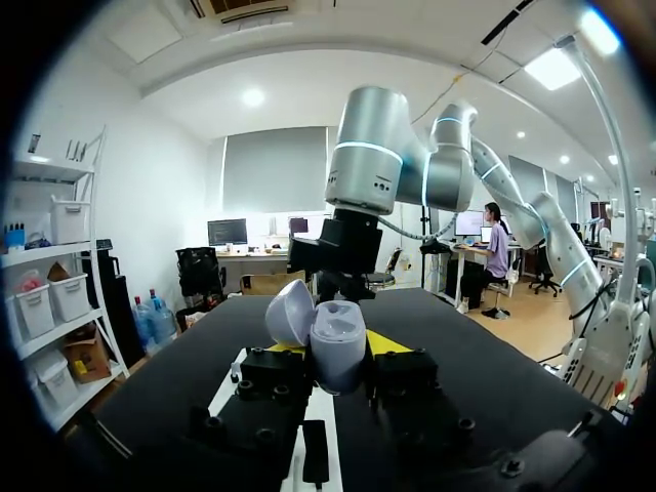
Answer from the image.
Comparing how far the spot at (283, 141) and the spot at (181, 278) are from the camera, the farther is the spot at (283, 141).
The distance between the lens and the spot at (333, 112) is 2.41 meters.
The 3D distance between the spot at (505, 153) and the spot at (250, 207) comes to 4.70 meters.
Ranking the spot at (514, 319) and the spot at (505, 153) by depth, the farther comes out as the spot at (505, 153).
